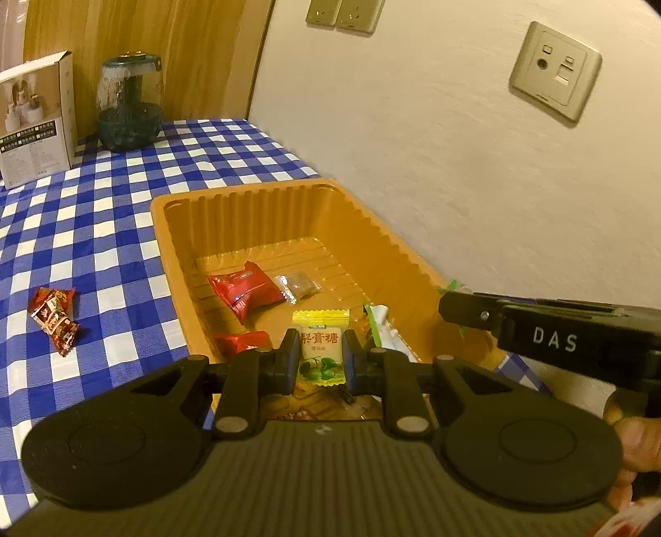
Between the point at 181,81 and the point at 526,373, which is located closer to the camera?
the point at 526,373

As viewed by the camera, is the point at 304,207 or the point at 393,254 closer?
the point at 393,254

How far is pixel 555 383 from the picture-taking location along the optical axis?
0.263 metres

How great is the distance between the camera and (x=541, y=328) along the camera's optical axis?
0.302 ft

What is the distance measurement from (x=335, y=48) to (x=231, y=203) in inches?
12.74

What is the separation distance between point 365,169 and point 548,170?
0.843 feet

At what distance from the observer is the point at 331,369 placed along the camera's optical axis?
143 millimetres

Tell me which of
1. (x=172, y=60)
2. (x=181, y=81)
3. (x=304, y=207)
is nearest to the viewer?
(x=304, y=207)

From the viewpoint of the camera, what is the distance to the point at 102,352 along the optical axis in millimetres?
193

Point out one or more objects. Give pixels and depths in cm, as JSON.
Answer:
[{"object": "ribbed orange plastic tray", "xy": [374, 231], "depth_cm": 30.8}, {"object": "yellow wrapped candy", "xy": [320, 345], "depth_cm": 14.9}, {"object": "blue-checked bench", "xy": [91, 215], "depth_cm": 30.0}]

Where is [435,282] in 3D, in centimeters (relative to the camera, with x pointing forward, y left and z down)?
(26.0, -10.1, 1.9)

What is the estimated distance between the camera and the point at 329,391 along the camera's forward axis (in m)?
0.217

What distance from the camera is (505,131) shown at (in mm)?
262

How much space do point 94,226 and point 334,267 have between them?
287mm

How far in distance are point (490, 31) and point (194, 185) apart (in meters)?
0.425

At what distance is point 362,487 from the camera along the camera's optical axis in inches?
1.68

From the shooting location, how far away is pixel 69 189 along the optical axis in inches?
12.63

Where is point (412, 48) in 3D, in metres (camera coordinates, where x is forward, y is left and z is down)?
(0.313, -0.115, -0.269)
